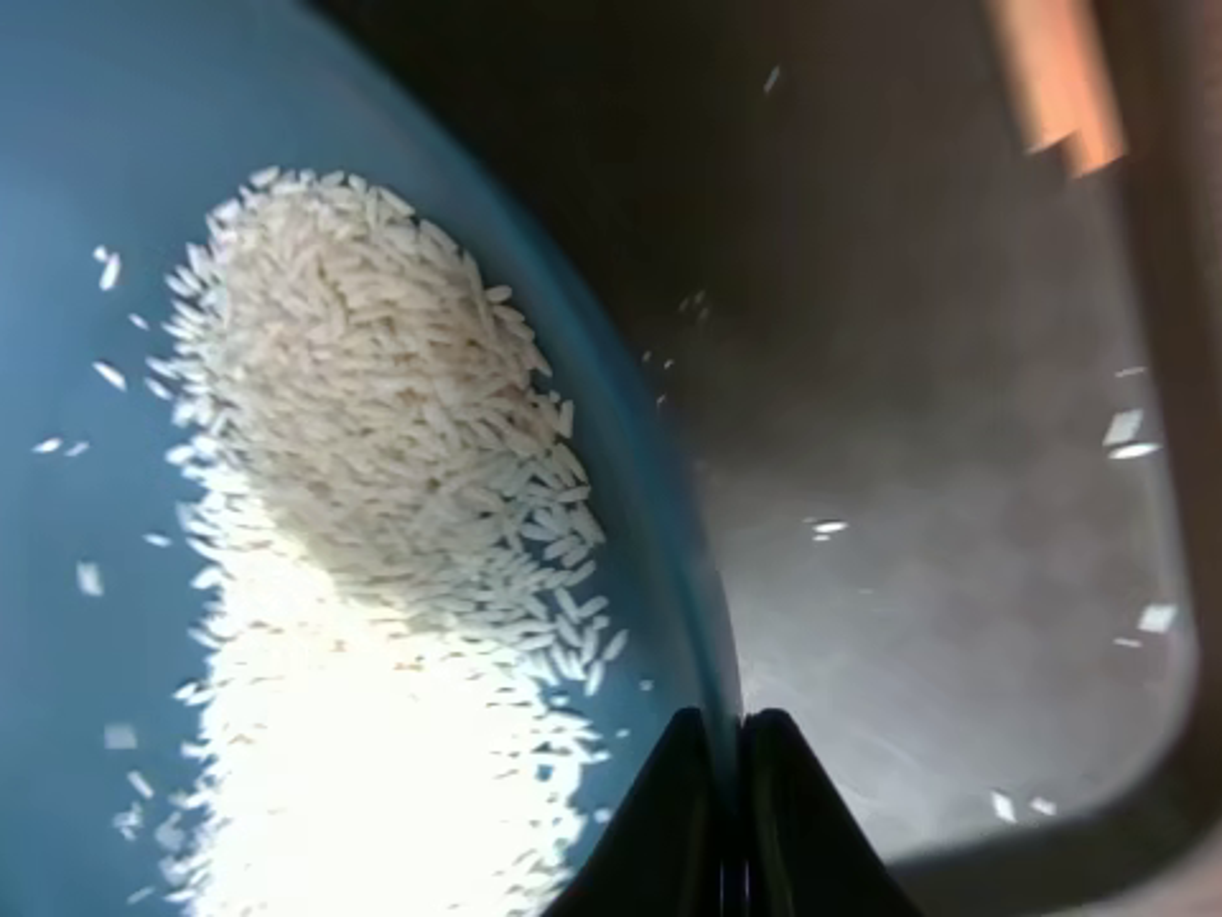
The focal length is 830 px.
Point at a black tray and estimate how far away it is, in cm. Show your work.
Position in the image: (887, 301)
Edge pixels: (695, 465), (1197, 154)
Size in pixels = √((1197 - 695)² + (465 - 154)²) = 591 px
Actual size ≈ 11.9 cm
Distance from the camera = focal length × actual size / size in pixels = 830 × 11.9 / 591 = 16.7 cm
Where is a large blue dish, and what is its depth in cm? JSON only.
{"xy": [95, 110], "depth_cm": 13.7}
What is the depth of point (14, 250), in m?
0.143
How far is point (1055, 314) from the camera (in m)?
0.168
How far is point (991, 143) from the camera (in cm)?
16.4
